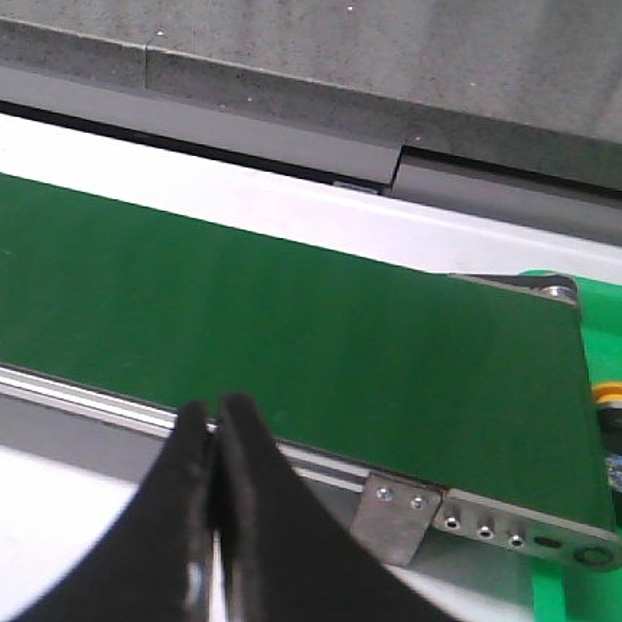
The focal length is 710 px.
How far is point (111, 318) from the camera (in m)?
0.386
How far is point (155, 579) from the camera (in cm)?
6.7
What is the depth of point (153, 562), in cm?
7.0
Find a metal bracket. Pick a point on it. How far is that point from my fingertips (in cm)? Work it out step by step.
Where the fingertips would meet: pixel (227, 453), depth: about 11.7 cm
Metal bracket: pixel (397, 507), depth: about 33.8 cm
Ahead = object depth - fingertip depth = 33.8 - 11.7 = 22.1 cm
Right of the fingertips: about 8.6 cm
Down from the fingertips: about 8.5 cm
Total distance = sqrt(ahead^2 + right^2 + down^2) = sqrt(22.1^2 + 8.6^2 + 8.5^2) = 25.2 cm
